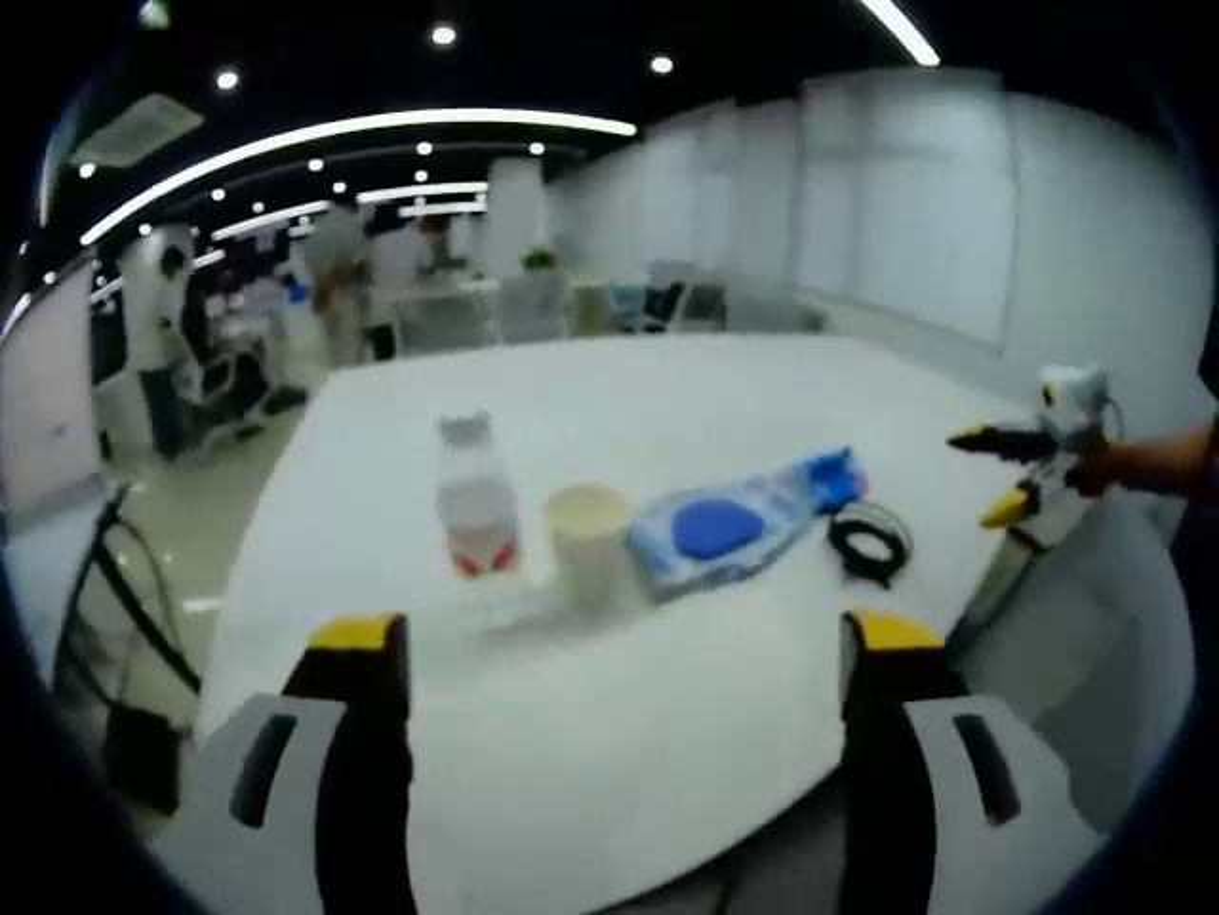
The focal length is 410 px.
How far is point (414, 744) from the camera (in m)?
0.190
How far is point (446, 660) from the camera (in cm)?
25.8
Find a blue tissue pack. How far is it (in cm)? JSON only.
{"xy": [696, 538], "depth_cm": 39.5}
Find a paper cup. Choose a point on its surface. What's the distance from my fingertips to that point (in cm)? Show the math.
Where the fingertips would meet: at (614, 607), depth ≈ 12.4 cm
Paper cup: at (585, 515), depth ≈ 31.2 cm
Forward = object depth - fingertip depth = 31.2 - 12.4 = 18.8 cm
Right of the fingertips ≈ -2.6 cm
Down from the fingertips ≈ 0.0 cm
Distance = √(forward² + right² + down²) = √(18.8² + (-2.6)² + 0.0²) = 19.0 cm
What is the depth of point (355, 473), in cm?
47.9
